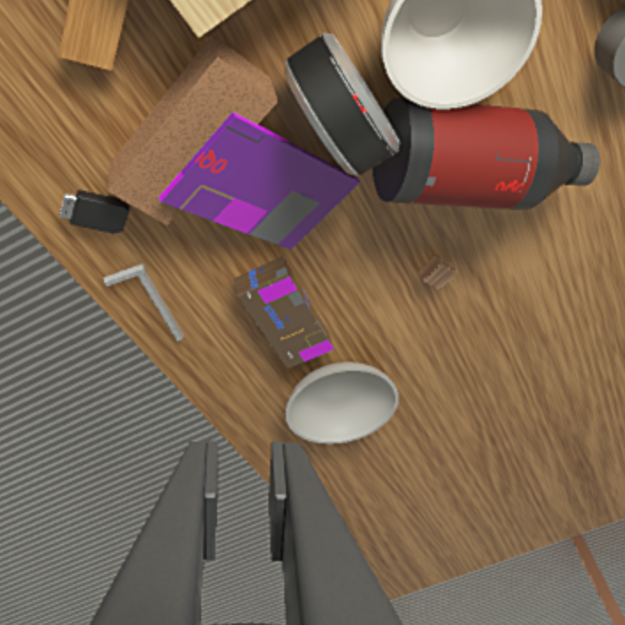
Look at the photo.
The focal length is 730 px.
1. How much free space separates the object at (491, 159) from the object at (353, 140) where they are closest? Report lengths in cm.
0.4cm.
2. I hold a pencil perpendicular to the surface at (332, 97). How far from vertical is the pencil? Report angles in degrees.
39°.
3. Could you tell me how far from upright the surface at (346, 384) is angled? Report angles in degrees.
90°.
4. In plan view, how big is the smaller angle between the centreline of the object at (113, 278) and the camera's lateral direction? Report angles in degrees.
74°.
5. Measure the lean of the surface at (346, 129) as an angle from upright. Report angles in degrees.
78°.
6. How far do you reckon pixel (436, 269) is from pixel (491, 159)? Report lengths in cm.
14.3cm.
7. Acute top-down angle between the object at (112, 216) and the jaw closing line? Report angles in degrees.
19°.
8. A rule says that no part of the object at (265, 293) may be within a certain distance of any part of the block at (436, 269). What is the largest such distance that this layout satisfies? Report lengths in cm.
9.0cm.
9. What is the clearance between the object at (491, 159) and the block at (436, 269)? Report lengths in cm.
7.8cm.
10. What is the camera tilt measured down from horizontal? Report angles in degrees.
45°.
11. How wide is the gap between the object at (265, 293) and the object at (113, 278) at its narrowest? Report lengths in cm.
5.9cm.
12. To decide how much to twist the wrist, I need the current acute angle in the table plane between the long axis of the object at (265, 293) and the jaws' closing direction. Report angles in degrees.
62°.
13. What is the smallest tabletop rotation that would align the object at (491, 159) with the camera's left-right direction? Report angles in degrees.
12°.
